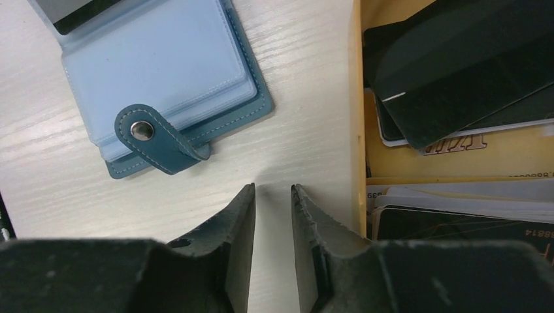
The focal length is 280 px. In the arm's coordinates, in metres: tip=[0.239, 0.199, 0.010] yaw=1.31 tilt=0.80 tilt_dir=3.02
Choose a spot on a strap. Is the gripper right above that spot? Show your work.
Strap: at (156, 143)
Spot straight below the gripper: (273, 187)
Error right in the picture ≈ -0.050 m
Error up in the picture ≈ 0.026 m
Picture right, in the arm's axes = (cos(yaw), sin(yaw)) = (cos(1.31), sin(1.31)) = (0.258, 0.966)
Picture up, in the arm's axes = (-sin(yaw), cos(yaw)) = (-0.966, 0.258)
Move = error right × picture right + error up × picture up = -0.050 × (0.258, 0.966) + 0.026 × (-0.966, 0.258) = (-0.038, -0.042) m
Target = tip + move = (0.239, 0.199) + (-0.038, -0.042) = (0.201, 0.157) m
Length of the move = √((-0.038)² + (-0.042)²) = 0.057 m
Lined up (within 0.02 m)? 0.057 ≥ 0.02, so no
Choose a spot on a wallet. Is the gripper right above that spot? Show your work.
Wallet: at (164, 74)
Spot straight below the gripper: (273, 187)
Error right in the picture ≈ -0.056 m
Error up in the picture ≈ 0.061 m
Picture right, in the arm's axes = (cos(yaw), sin(yaw)) = (cos(1.31), sin(1.31)) = (0.258, 0.966)
Picture up, in the arm's axes = (-sin(yaw), cos(yaw)) = (-0.966, 0.258)
Move = error right × picture right + error up × picture up = -0.056 × (0.258, 0.966) + 0.061 × (-0.966, 0.258) = (-0.073, -0.038) m
Target = tip + move = (0.239, 0.199) + (-0.073, -0.038) = (0.166, 0.161) m
Length of the move = √((-0.073)² + (-0.038)²) = 0.082 m
Lined up (within 0.02 m)? 0.082 ≥ 0.02, so no
